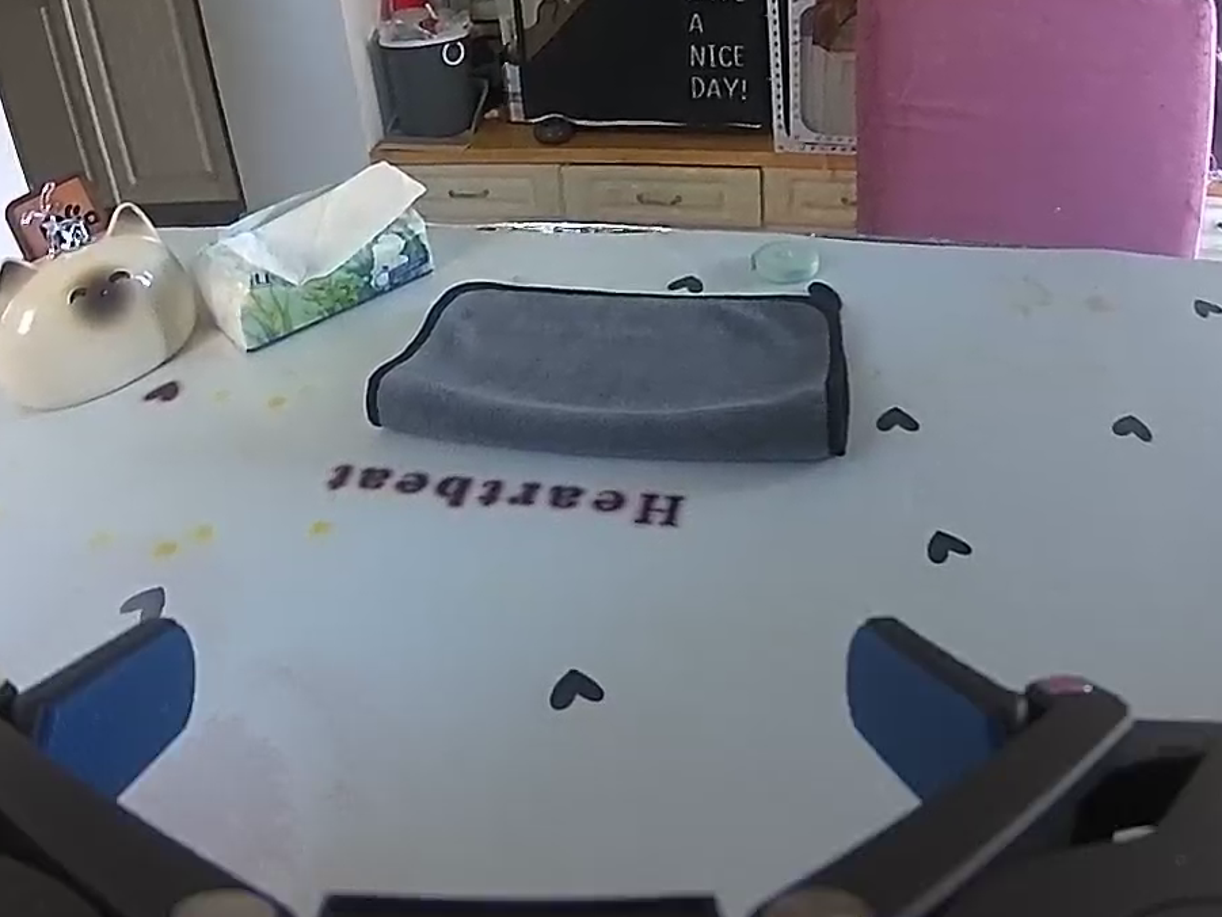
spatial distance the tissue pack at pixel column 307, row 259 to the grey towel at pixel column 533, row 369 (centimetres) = 21.1
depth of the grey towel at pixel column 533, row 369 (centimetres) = 68.2
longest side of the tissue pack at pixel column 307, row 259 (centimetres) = 18.2
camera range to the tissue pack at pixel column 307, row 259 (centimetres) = 76.5
